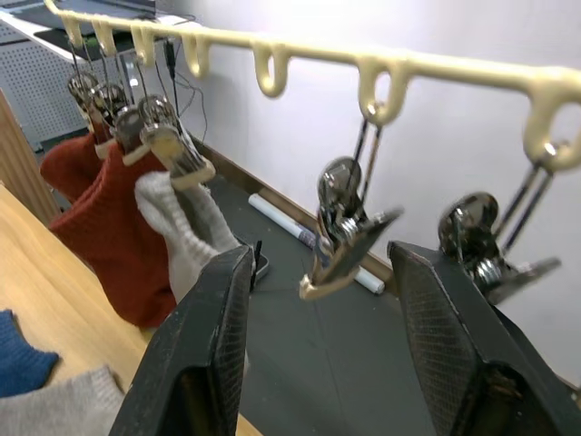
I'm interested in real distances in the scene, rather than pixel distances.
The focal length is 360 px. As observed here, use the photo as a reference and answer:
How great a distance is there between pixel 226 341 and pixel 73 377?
0.942 feet

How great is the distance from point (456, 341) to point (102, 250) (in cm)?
22.2

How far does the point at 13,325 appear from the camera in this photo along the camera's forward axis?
30.7 cm

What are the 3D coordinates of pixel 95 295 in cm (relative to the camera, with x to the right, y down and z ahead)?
(-19.3, 7.9, 34.5)

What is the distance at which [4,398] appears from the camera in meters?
0.26

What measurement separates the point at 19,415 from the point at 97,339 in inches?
2.79

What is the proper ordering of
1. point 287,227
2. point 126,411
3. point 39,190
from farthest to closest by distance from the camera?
point 287,227 > point 39,190 > point 126,411

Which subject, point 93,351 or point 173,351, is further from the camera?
point 93,351

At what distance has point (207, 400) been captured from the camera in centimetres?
6.2

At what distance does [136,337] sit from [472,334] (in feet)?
1.04

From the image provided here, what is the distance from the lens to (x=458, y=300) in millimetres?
68

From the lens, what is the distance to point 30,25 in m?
1.00

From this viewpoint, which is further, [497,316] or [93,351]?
[93,351]

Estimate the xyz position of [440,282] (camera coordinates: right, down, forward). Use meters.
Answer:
(0.031, 0.014, 0.073)

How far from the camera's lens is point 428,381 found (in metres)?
0.08

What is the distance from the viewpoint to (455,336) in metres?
0.07

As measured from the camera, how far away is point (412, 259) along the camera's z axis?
0.09 meters

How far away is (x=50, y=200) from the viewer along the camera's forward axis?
19.22 inches

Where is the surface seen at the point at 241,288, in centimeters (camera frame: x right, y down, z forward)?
(-1.2, 1.7, 8.3)

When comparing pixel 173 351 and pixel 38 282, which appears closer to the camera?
pixel 173 351

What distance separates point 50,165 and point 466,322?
9.73 inches

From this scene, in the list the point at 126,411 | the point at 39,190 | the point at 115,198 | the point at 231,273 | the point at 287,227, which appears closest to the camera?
the point at 126,411

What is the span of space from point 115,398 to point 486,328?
0.968ft
